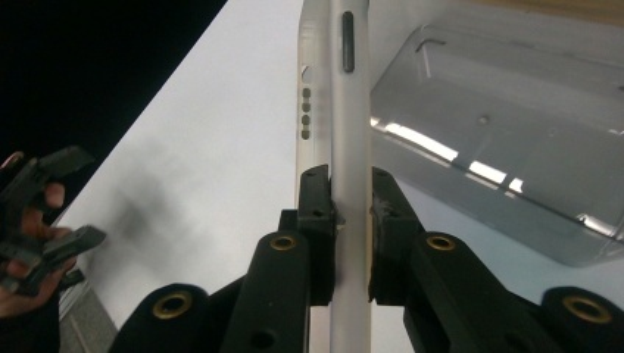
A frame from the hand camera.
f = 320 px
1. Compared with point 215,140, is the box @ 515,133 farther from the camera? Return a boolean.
false
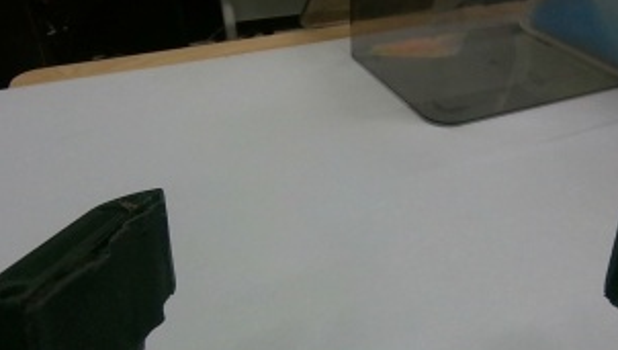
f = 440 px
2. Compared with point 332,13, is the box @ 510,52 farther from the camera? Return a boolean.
false
